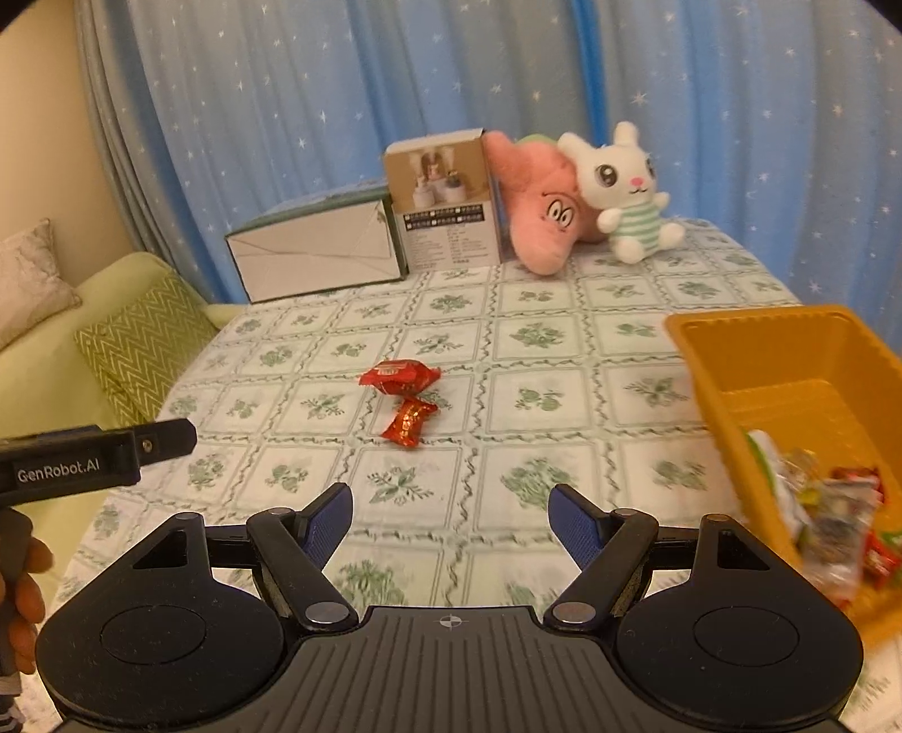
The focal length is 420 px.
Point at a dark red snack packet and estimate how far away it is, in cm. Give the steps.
Position in the image: (405, 428)
Endpoints: (397, 443), (422, 400)
Apparent span = √((422 − 397)² + (443 − 400)²) = 50 px
Real span ≈ 4.1 cm
Depth = focal length × real span / apparent span = 420 × 4.1 / 50 = 34.4 cm
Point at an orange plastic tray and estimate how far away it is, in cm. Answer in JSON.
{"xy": [806, 375], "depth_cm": 28.7}
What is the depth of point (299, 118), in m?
0.787
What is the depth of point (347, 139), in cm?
80.0
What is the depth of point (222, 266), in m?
1.227
